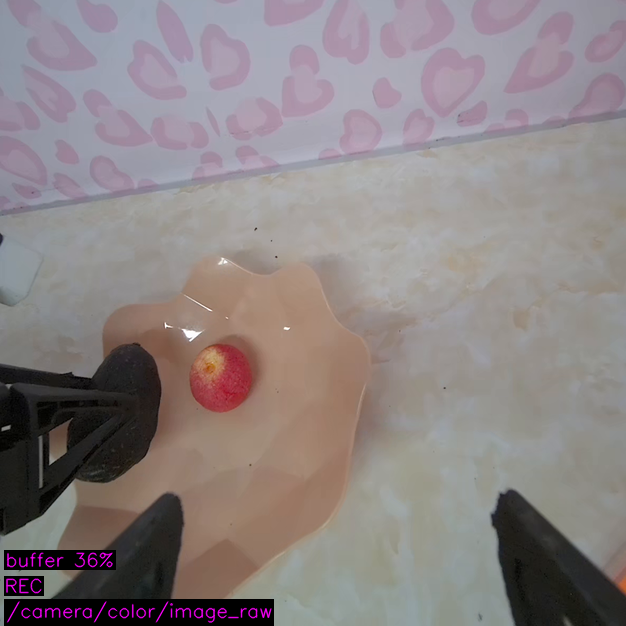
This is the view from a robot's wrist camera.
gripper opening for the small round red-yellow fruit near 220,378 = 0.050 meters
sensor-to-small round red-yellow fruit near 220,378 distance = 0.289 meters
